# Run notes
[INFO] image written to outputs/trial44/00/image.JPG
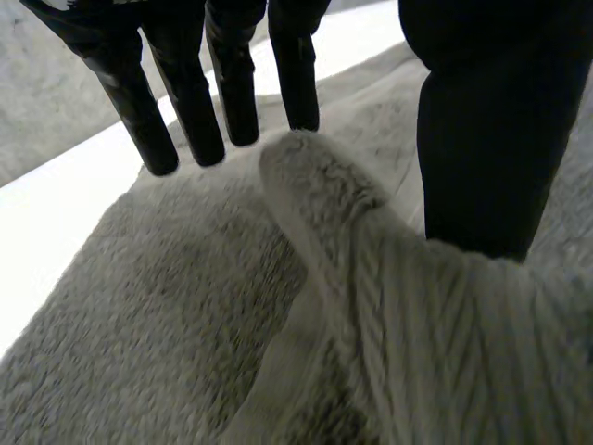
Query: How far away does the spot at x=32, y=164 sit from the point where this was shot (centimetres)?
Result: 52.4cm.
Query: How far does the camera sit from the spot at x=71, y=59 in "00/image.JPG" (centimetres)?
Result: 53.2cm.
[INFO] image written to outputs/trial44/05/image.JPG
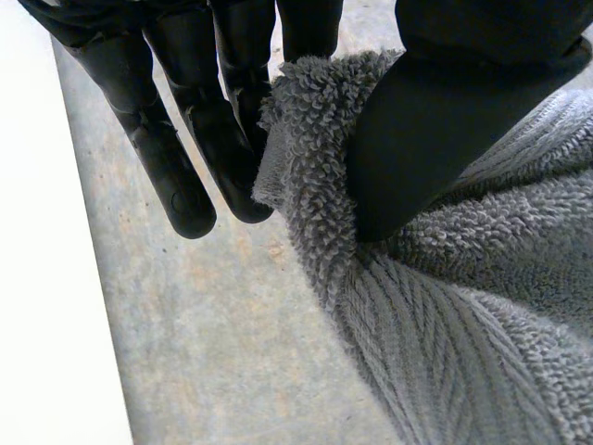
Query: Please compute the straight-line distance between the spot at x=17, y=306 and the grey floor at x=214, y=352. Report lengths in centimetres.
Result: 30.0cm.
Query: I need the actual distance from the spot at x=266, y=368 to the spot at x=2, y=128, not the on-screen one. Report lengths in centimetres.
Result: 56.8cm.
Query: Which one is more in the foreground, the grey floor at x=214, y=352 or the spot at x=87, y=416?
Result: The spot at x=87, y=416.
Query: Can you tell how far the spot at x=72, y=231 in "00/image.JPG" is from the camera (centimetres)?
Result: 29.2cm.
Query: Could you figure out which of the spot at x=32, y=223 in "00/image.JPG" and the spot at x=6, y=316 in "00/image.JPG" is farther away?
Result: The spot at x=32, y=223 in "00/image.JPG".
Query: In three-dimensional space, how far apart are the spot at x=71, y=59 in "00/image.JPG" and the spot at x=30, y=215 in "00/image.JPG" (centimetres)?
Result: 30.1cm.
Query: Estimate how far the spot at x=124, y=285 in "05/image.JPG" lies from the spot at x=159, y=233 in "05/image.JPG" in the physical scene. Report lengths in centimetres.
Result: 11.2cm.
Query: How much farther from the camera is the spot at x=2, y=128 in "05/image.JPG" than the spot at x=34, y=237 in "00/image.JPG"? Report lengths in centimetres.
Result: 24.8cm.
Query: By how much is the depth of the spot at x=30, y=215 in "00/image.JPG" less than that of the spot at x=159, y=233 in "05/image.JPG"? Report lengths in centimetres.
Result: 31.2cm.
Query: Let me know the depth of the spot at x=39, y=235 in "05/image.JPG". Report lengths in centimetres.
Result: 56.1cm.
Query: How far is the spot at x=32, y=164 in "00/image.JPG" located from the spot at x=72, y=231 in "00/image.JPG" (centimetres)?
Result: 32.2cm.
